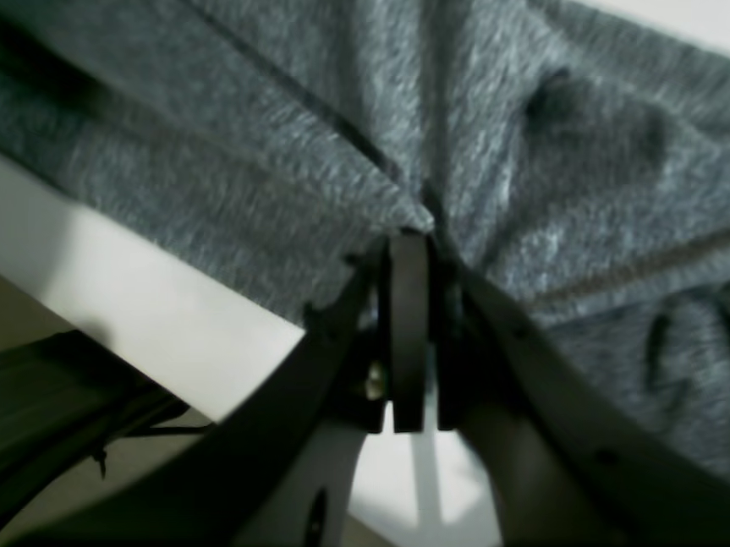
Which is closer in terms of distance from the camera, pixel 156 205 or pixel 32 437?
pixel 156 205

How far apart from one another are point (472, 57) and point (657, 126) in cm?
6.9

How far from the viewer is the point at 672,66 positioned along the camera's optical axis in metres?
0.161

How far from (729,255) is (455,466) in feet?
0.466

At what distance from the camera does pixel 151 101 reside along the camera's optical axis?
0.181 m

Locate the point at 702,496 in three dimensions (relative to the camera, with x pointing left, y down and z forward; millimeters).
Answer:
(-37, 24, 46)

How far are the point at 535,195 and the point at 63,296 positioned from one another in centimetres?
21.4

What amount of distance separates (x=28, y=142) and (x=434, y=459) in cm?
21.6

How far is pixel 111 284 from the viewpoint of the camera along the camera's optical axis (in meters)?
0.225

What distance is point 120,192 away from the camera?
7.59 inches

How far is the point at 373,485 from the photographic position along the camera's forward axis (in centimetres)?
21.9

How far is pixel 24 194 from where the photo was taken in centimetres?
22.4

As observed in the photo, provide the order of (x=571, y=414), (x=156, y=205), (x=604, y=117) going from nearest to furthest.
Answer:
(x=571, y=414) < (x=604, y=117) < (x=156, y=205)

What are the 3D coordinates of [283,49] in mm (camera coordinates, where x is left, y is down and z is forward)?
(28, -80, 170)

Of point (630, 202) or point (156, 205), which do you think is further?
point (156, 205)

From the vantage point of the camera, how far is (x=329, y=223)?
174 mm

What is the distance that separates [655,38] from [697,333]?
111 mm

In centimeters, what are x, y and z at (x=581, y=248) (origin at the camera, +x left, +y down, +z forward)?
(-7.8, -0.9, 15.8)

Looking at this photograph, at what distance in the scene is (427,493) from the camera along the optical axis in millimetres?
214

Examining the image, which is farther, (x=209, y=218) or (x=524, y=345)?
(x=209, y=218)

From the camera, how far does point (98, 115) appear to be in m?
0.191

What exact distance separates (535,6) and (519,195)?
0.070 meters

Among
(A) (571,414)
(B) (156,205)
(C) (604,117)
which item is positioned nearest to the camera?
(A) (571,414)
